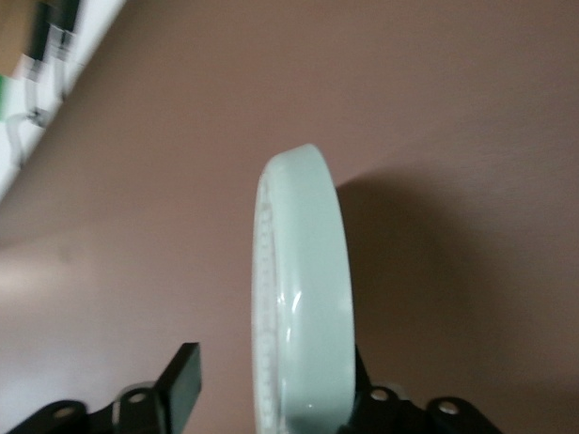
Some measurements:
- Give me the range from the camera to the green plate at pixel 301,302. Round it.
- Roughly 5 inches from the viewpoint.
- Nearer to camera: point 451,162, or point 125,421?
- It looks like point 125,421 is nearer.
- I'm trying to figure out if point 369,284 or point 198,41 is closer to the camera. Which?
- Point 369,284 is closer.
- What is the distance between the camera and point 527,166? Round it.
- The camera is 7 inches from point 527,166.
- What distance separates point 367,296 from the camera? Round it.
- About 9 inches from the camera.
